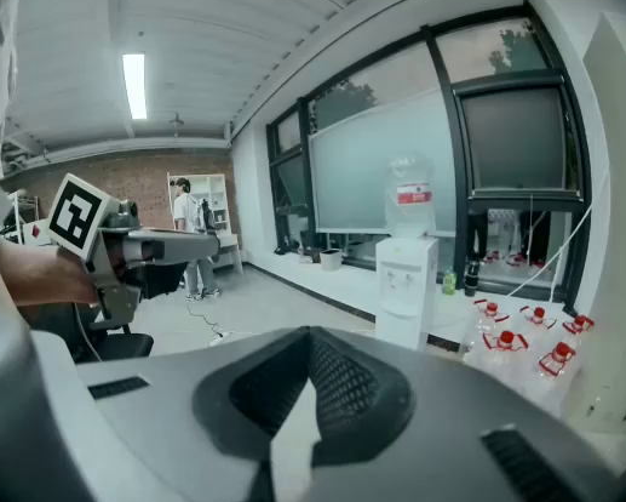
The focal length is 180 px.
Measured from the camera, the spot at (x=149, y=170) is 2.292 m away.
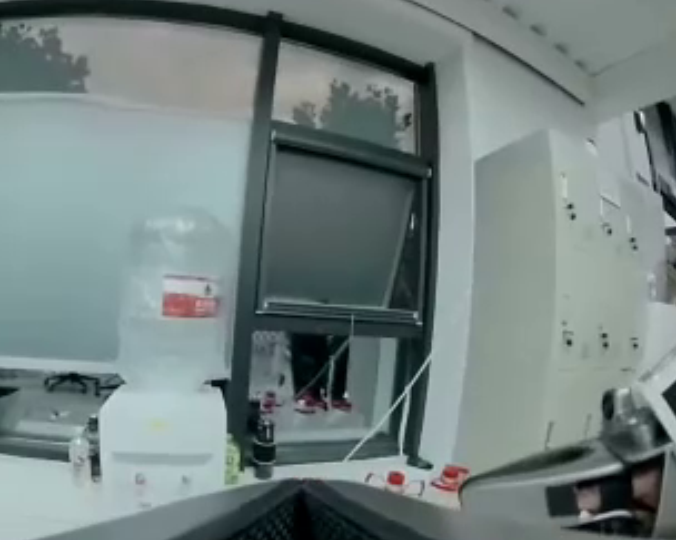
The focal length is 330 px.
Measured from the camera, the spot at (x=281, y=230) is 1.521 m away.
